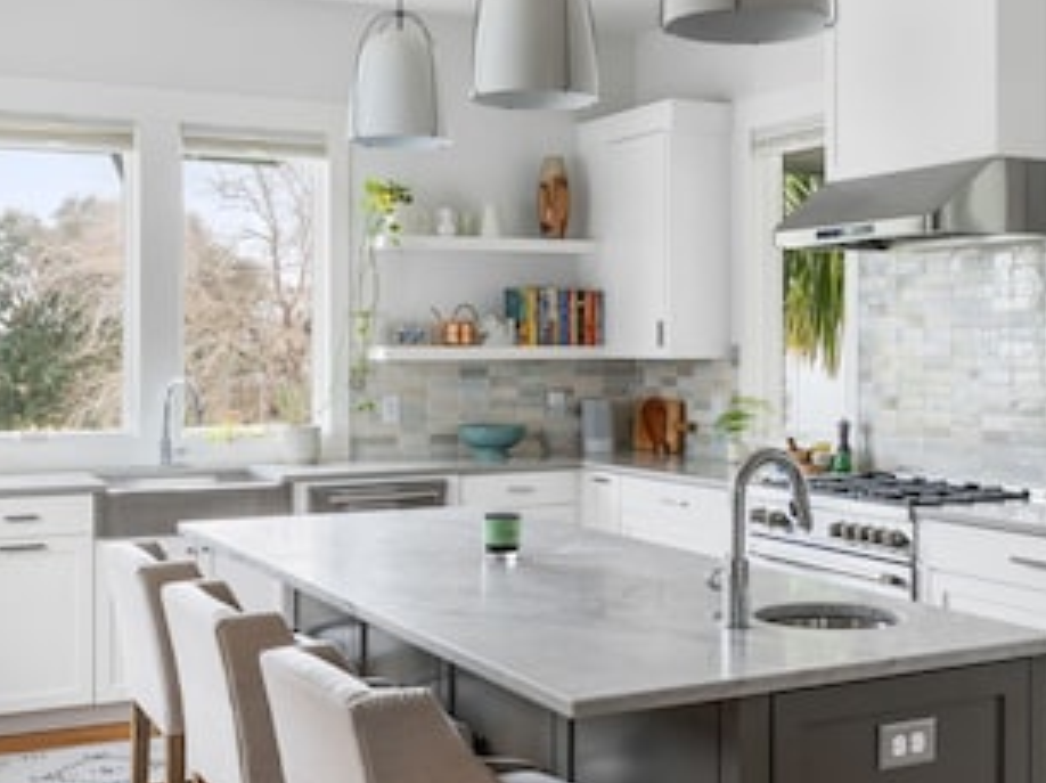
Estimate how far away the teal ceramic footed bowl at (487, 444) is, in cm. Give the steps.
Edges: (456, 437), (525, 438)
True size ≈ 28.8 cm
Size in the image = √((525 − 456)² + (438 − 437)²) = 69 px
Focal length ≈ 1530 px
Distance from the camera = focal length × true size / size in the image = 1530 × 28.8 / 69 = 638.6 cm
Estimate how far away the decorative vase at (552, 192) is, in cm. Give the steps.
Edges: (554, 156), (554, 238)
True size ≈ 35.5 cm
Size in the image = 238 − 156 = 82 px
Distance from the camera = focal length × true size / size in the image = 1530 × 35.5 / 82 = 662.4 cm
